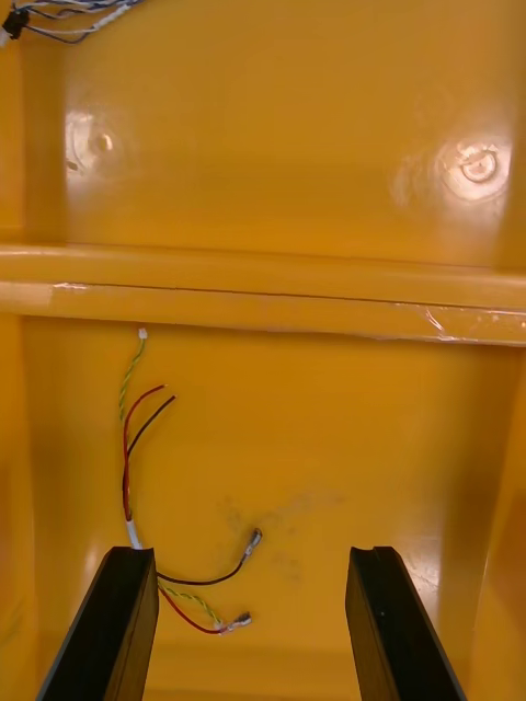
what is distance of the spot at x=264, y=356 to the camera
Options: 16.3 cm | 25.9 cm
-> 25.9 cm
What's the distance to the spot at x=128, y=308 from the camera position?
Options: 19.0 cm | 10.5 cm | 62.9 cm | 34.6 cm
-> 19.0 cm
Distance from the spot at x=216, y=658 to the spot at x=181, y=464?
Options: 8.3 cm | 14.6 cm | 25.8 cm | 4.7 cm
-> 14.6 cm
